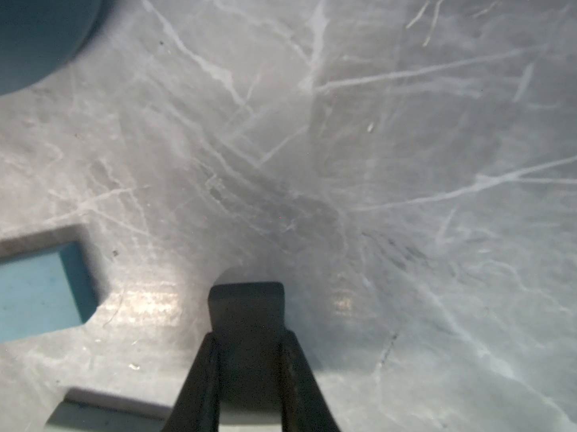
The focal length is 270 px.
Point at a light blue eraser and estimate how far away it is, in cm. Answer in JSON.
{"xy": [3, 300], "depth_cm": 8.5}
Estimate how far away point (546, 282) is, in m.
0.096
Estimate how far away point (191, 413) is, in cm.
6.2
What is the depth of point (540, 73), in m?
0.084
